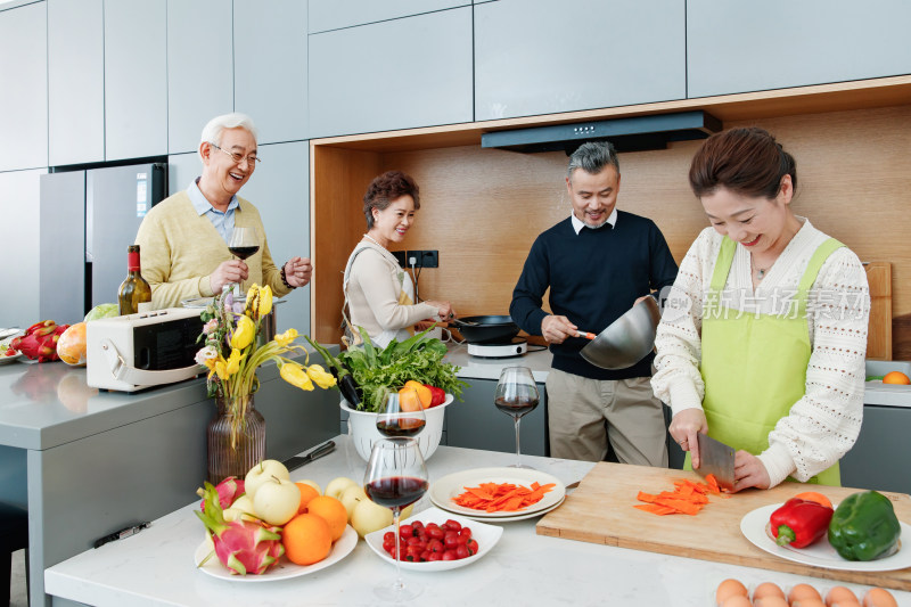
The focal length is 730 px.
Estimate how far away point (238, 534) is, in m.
1.02
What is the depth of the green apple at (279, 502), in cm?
104.3
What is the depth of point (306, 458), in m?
1.58
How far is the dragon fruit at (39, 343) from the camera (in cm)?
164.8
